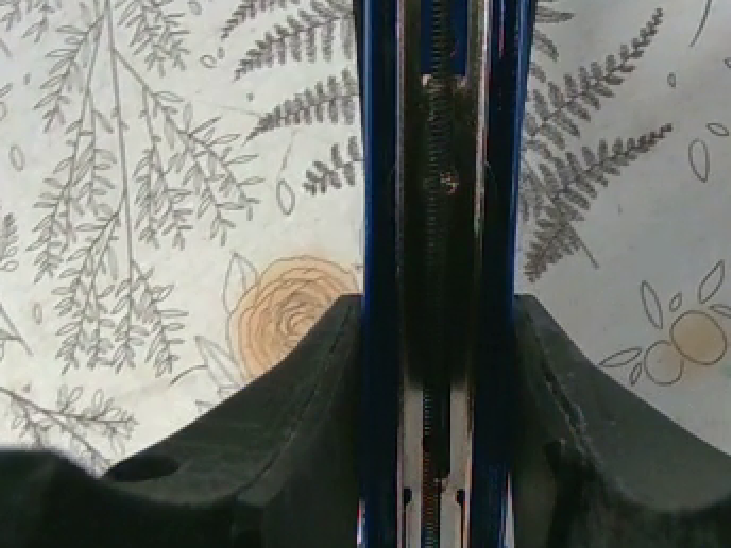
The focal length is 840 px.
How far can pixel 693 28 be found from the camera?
7.37 inches

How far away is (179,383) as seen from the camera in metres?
0.233

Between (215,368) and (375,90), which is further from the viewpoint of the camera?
(215,368)

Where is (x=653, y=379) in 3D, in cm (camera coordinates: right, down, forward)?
(6.6, 2.4, 18.9)

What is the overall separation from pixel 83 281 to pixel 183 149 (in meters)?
0.048

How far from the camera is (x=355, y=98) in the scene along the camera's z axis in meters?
0.218

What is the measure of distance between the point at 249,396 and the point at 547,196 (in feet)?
0.392

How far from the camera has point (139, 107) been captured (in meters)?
0.241

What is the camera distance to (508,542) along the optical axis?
0.484ft

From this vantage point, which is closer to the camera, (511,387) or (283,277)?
(511,387)

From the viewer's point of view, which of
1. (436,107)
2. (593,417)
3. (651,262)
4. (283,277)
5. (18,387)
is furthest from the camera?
(18,387)

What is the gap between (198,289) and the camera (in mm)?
232

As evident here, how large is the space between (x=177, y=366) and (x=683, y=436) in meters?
0.172

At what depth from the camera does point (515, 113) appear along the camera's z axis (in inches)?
4.35

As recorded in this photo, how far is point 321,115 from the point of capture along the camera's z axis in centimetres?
22.1

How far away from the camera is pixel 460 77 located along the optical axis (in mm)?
109

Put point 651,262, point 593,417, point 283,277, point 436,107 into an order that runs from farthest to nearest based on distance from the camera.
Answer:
point 283,277, point 651,262, point 436,107, point 593,417

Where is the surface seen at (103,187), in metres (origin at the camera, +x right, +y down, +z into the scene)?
(-0.075, -0.025, 0.245)

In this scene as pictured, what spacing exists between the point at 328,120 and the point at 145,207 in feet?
0.195

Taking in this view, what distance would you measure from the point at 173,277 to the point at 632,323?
4.86 inches

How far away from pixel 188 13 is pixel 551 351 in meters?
0.169

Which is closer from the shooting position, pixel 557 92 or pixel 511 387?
pixel 511 387

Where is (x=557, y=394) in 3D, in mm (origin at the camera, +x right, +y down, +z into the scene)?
(22, 14, 96)
